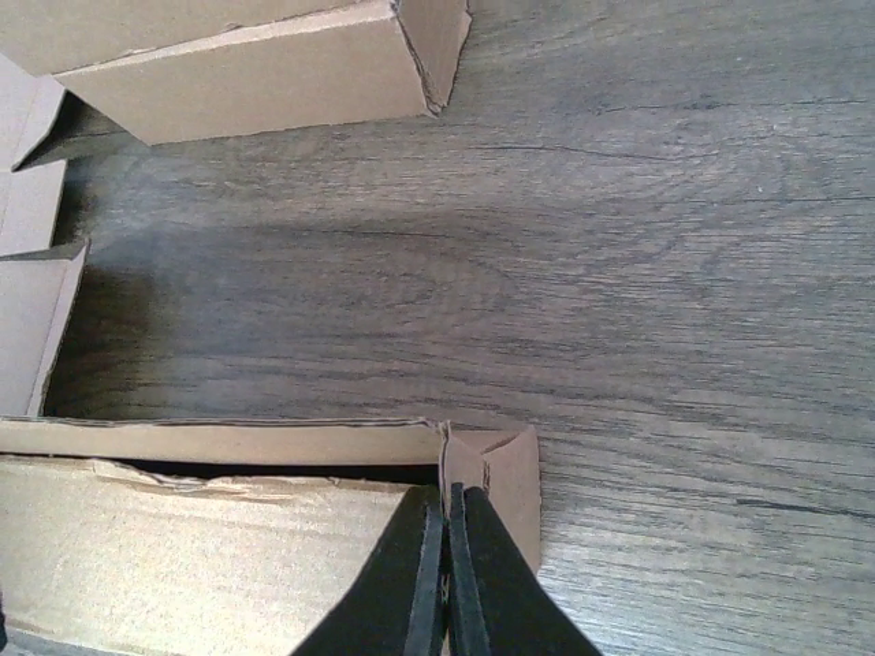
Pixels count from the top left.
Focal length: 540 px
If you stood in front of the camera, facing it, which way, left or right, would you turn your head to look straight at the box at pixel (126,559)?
right
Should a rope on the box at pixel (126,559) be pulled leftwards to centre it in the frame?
no
